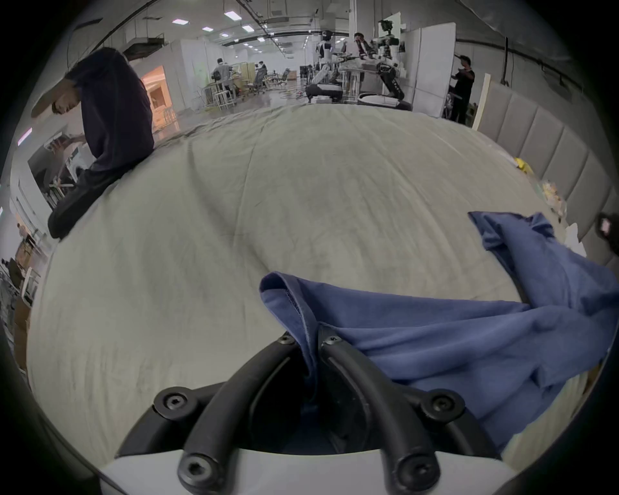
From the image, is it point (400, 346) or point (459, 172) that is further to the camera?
point (459, 172)

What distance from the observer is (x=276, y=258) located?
14.8cm

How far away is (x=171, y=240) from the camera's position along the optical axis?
165mm

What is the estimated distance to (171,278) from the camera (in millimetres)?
137

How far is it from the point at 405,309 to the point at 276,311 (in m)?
0.088

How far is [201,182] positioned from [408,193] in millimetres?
286

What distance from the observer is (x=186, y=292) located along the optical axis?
0.129 metres

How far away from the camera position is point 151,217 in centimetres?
19.3

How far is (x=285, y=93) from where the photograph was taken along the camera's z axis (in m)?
3.637

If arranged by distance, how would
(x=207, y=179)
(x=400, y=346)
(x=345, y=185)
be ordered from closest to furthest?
1. (x=400, y=346)
2. (x=345, y=185)
3. (x=207, y=179)

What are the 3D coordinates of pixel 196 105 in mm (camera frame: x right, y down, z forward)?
(-3587, -4533, 3904)

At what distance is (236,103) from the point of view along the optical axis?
11.459ft

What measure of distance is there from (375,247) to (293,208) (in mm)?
90

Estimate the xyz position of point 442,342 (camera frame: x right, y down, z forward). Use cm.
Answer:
(9.2, 6.5, 9.4)

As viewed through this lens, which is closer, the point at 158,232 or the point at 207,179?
the point at 158,232

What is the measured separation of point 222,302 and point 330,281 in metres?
0.083

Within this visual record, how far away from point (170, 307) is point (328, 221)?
0.534ft

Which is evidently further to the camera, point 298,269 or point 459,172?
point 459,172

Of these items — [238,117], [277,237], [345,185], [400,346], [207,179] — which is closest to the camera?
[400,346]

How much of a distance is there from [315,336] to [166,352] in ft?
0.384

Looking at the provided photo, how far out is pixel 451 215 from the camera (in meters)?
0.180

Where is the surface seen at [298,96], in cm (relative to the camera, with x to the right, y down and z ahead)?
(-24.9, -343.7, 323.7)

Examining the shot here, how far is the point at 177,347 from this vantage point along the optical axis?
0.101 metres
